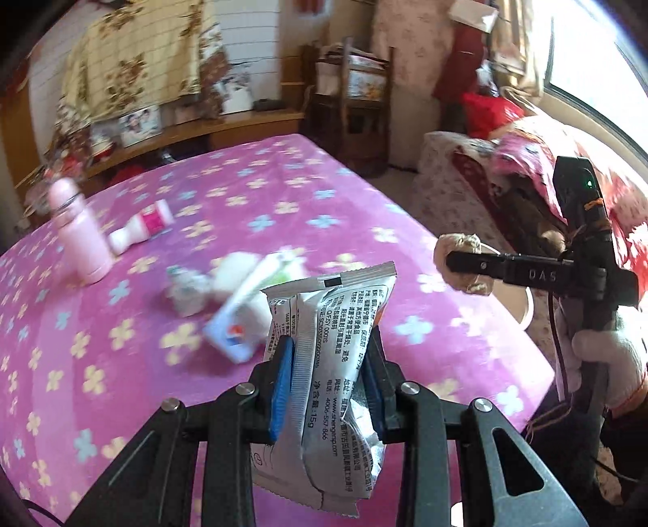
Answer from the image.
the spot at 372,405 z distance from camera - 3.0 inches.
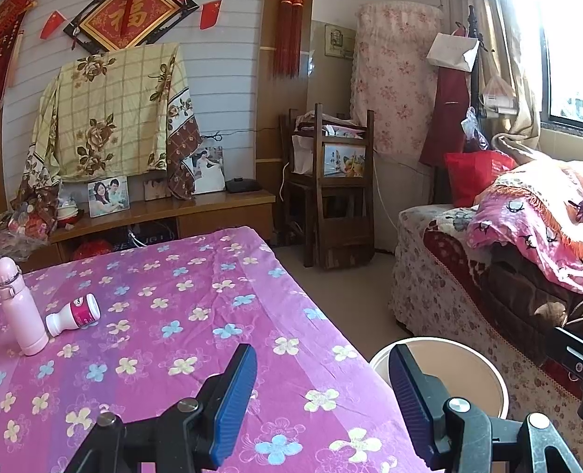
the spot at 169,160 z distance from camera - 54.4 inches.
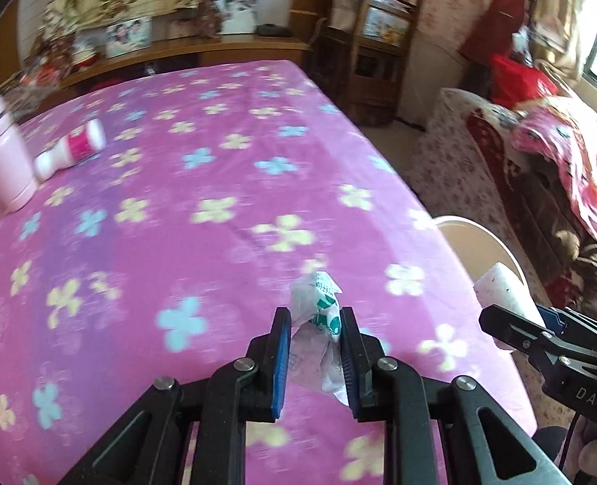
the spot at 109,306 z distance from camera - 6.5 inches.
